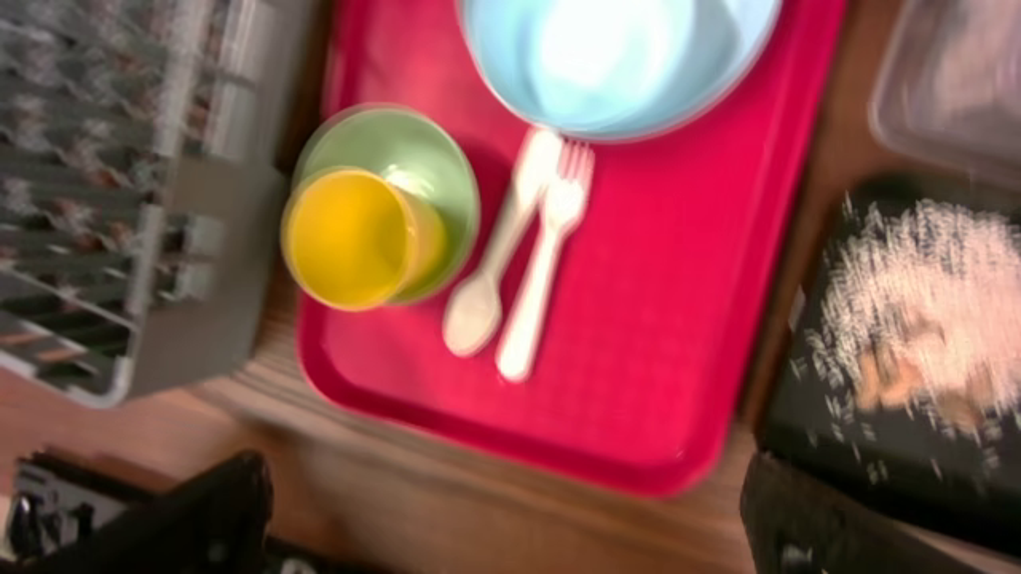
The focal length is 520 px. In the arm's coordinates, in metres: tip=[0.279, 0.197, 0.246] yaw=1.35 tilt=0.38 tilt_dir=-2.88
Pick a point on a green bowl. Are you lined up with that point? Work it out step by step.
Green bowl: at (385, 141)
Where the gripper would land: (577, 305)
Gap right in the image ≈ -0.126 m
Gap up in the image ≈ 0.107 m
Image right, in the arm's axes = (cos(yaw), sin(yaw)) = (cos(1.35), sin(1.35)) = (0.219, 0.976)
Image up, in the arm's axes = (-sin(yaw), cos(yaw)) = (-0.976, 0.219)
Move = gap right × image right + gap up × image up = -0.126 × (0.219, 0.976) + 0.107 × (-0.976, 0.219) = (-0.132, -0.100) m
Target = tip + move = (0.279, 0.197) + (-0.132, -0.100) = (0.147, 0.097) m
Distance to move = √((-0.132)² + (-0.100)²) = 0.166 m
Lined up (within 0.02 m)? 0.166 ≥ 0.02, so no
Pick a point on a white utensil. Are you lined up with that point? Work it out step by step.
White utensil: at (565, 200)
Where the gripper would land: (577, 305)
Gap right in the image ≈ -0.009 m
Gap up in the image ≈ 0.069 m
Image right, in the arm's axes = (cos(yaw), sin(yaw)) = (cos(1.35), sin(1.35)) = (0.219, 0.976)
Image up, in the arm's axes = (-sin(yaw), cos(yaw)) = (-0.976, 0.219)
Move = gap right × image right + gap up × image up = -0.009 × (0.219, 0.976) + 0.069 × (-0.976, 0.219) = (-0.069, 0.006) m
Target = tip + move = (0.279, 0.197) + (-0.069, 0.006) = (0.210, 0.203) m
Distance to move = √((-0.069)² + 0.006²) = 0.069 m
Lined up (within 0.02 m)? 0.069 ≥ 0.02, so no
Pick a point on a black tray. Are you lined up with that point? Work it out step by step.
Black tray: at (919, 475)
Where the gripper would land: (577, 305)
Gap right in the image ≈ 0.207 m
Gap up in the image ≈ -0.096 m
Image right, in the arm's axes = (cos(yaw), sin(yaw)) = (cos(1.35), sin(1.35)) = (0.219, 0.976)
Image up, in the arm's axes = (-sin(yaw), cos(yaw)) = (-0.976, 0.219)
Move = gap right × image right + gap up × image up = 0.207 × (0.219, 0.976) + (-0.096) × (-0.976, 0.219) = (0.139, 0.181) m
Target = tip + move = (0.279, 0.197) + (0.139, 0.181) = (0.418, 0.378) m
Distance to move = √(0.139² + 0.181²) = 0.228 m
Lined up (within 0.02 m)? 0.228 ≥ 0.02, so no
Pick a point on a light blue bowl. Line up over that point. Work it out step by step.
Light blue bowl: at (608, 69)
Where the gripper would land: (577, 305)
Gap right in the image ≈ 0.017 m
Gap up in the image ≈ 0.149 m
Image right, in the arm's axes = (cos(yaw), sin(yaw)) = (cos(1.35), sin(1.35)) = (0.219, 0.976)
Image up, in the arm's axes = (-sin(yaw), cos(yaw)) = (-0.976, 0.219)
Move = gap right × image right + gap up × image up = 0.017 × (0.219, 0.976) + 0.149 × (-0.976, 0.219) = (-0.142, 0.049) m
Target = tip + move = (0.279, 0.197) + (-0.142, 0.049) = (0.137, 0.246) m
Distance to move = √((-0.142)² + 0.049²) = 0.150 m
Lined up before moving (within 0.02 m)? 0.150 ≥ 0.02, so no
